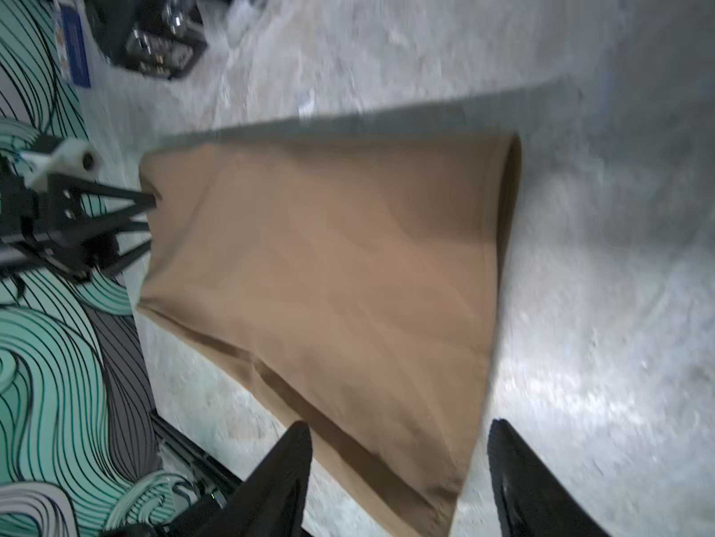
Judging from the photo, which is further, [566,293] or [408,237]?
[408,237]

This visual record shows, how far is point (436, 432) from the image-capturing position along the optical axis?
0.620ft

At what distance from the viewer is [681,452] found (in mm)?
115

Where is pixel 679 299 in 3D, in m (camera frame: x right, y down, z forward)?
(0.129, 0.012, 0.107)

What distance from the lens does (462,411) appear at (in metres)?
0.175

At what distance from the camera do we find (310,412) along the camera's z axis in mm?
261

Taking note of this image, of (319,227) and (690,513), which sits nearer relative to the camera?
(690,513)

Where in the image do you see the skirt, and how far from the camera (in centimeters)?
(326, 278), 21.4 centimeters

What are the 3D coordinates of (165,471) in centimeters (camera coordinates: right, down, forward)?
(-41.7, 41.7, 71.5)

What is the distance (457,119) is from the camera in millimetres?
151

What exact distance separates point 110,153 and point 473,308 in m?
0.583

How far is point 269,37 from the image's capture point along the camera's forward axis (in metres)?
0.229

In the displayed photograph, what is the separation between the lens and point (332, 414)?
0.244 m

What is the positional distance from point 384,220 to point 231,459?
411mm

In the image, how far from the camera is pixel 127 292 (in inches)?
24.79

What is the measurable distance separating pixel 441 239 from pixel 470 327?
49mm

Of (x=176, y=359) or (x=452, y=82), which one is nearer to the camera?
(x=452, y=82)

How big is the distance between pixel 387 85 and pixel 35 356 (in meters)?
0.719
